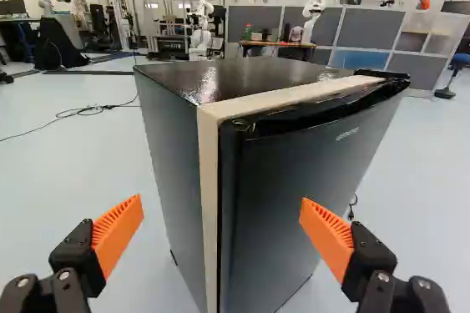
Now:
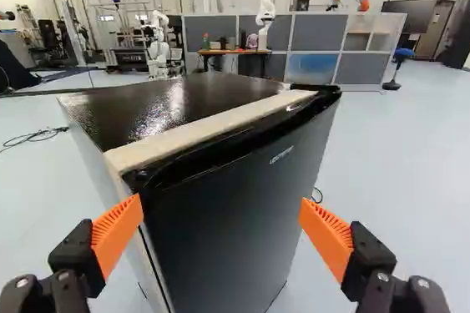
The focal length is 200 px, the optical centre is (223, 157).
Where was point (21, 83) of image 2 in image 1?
[72, 62]
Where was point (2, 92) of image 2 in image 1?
[55, 69]
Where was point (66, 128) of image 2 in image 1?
[111, 107]
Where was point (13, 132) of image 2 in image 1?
[64, 105]
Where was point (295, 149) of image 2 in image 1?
[359, 132]
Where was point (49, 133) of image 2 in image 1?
[96, 109]
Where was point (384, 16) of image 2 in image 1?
[445, 16]
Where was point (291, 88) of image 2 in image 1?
[356, 73]
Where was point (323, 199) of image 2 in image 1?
[357, 202]
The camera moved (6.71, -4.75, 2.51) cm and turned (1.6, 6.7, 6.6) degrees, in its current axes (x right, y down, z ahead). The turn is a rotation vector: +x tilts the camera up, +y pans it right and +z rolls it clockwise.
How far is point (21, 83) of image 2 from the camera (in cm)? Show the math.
In image 1: (72, 62)
Lens distortion: too large to triangulate
Depth ≈ 421.3 cm
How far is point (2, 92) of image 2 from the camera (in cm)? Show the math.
In image 1: (55, 69)
Lens distortion: too large to triangulate
Depth ≈ 398.0 cm
